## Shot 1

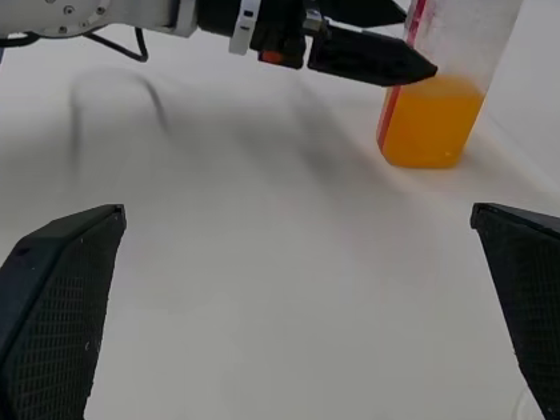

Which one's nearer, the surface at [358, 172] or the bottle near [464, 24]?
bottle near [464, 24]
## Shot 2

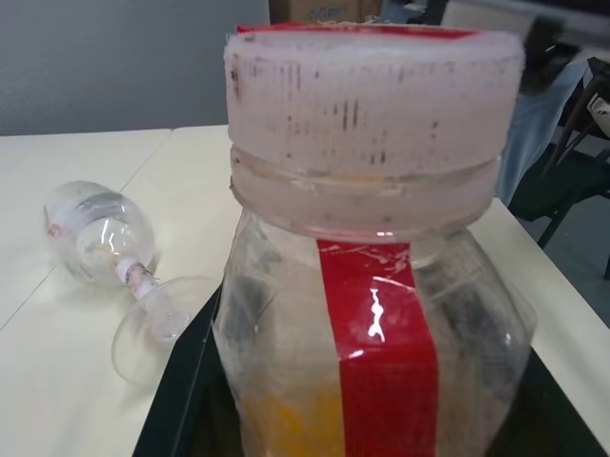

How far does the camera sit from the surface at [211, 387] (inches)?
2.4
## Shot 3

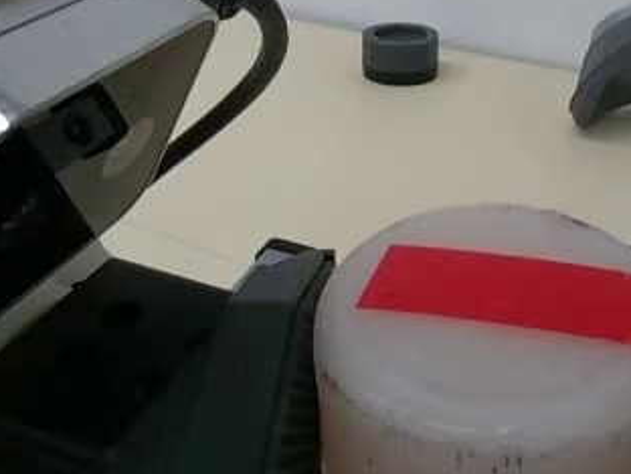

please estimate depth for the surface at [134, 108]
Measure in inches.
4.1
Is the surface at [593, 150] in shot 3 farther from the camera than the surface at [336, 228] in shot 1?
yes
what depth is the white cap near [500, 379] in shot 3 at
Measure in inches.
2.8
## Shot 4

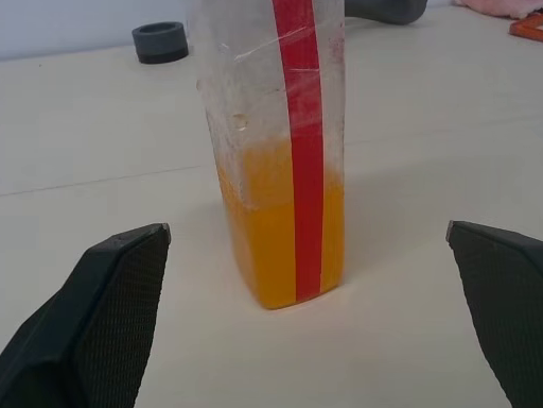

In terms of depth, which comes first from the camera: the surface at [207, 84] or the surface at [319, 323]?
surface at [207, 84]
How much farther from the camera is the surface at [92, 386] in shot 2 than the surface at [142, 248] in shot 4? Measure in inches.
5.1
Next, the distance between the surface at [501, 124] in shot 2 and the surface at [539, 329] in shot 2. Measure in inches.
9.0
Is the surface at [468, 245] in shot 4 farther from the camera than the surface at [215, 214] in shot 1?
no
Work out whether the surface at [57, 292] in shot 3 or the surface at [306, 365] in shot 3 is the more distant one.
surface at [57, 292] in shot 3
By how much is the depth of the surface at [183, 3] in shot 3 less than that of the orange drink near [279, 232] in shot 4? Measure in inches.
2.3
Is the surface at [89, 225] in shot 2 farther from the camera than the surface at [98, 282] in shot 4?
yes
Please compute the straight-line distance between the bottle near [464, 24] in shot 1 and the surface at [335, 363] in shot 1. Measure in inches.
7.7
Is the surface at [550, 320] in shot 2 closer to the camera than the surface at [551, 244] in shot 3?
no
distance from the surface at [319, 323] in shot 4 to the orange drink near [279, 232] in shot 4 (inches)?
1.8
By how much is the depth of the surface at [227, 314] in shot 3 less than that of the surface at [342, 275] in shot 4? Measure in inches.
4.4
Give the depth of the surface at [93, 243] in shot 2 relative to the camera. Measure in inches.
9.4
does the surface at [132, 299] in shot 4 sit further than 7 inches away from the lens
no
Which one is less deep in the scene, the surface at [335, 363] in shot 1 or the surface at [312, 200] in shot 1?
surface at [335, 363] in shot 1
